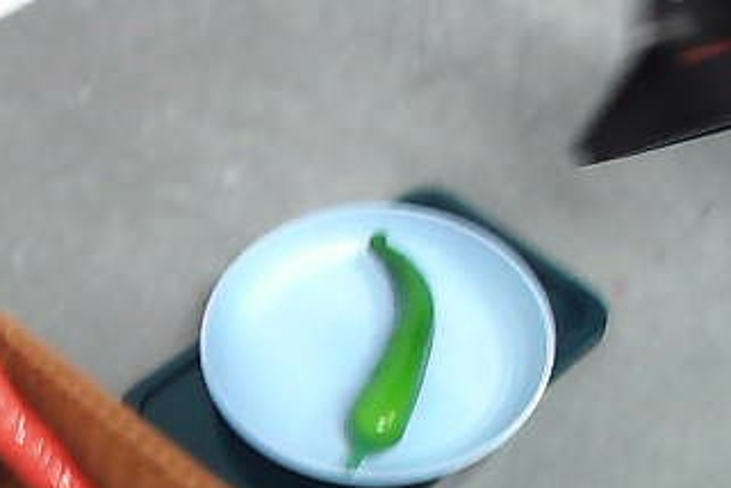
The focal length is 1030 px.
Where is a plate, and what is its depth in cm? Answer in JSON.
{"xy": [301, 308], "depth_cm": 64.0}
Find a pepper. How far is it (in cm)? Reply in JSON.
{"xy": [383, 407], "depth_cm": 57.2}
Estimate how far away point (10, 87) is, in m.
0.79
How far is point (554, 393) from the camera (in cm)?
59.1
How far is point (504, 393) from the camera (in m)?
0.59
